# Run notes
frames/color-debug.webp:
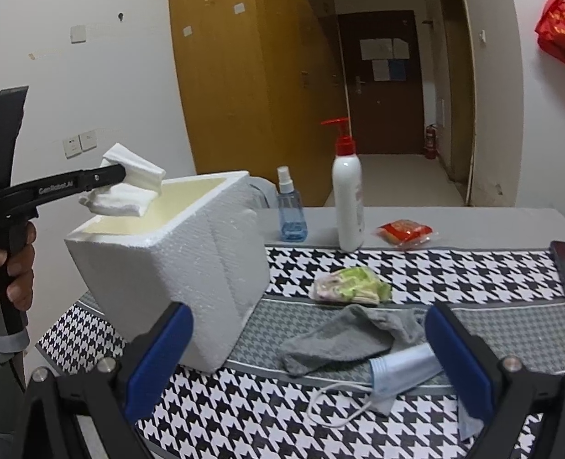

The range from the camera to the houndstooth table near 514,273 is 289mm.
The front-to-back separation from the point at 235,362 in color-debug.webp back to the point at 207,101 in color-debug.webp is 1205mm.
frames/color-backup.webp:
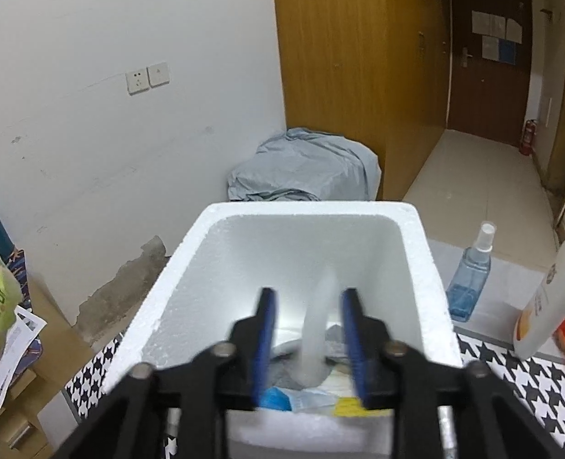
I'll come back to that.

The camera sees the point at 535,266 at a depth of 1127mm.
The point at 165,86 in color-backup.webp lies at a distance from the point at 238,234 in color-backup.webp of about 959mm.
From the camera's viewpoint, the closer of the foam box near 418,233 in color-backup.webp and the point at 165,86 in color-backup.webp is the foam box near 418,233 in color-backup.webp.
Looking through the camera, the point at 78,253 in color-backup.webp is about 828mm away.
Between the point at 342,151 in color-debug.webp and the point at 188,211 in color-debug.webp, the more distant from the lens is the point at 342,151 in color-debug.webp.
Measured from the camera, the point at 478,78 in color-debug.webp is 1320mm away.
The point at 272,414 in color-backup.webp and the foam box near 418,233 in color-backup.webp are 145mm apart.
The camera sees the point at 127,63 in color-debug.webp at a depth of 1100mm.
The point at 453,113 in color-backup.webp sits 2875mm from the camera.
